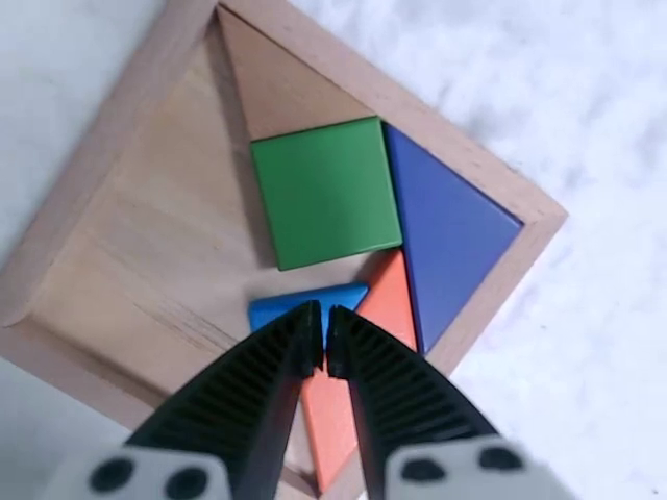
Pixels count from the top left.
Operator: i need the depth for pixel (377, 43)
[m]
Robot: 0.127m.
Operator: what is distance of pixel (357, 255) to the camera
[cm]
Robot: 13.4cm.
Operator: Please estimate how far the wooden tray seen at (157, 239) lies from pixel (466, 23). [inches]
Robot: 4.1in.
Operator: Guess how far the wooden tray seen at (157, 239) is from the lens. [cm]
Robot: 13.0cm.
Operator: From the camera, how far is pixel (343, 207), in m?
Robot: 0.125m.
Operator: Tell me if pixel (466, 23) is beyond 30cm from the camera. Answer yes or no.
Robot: No.
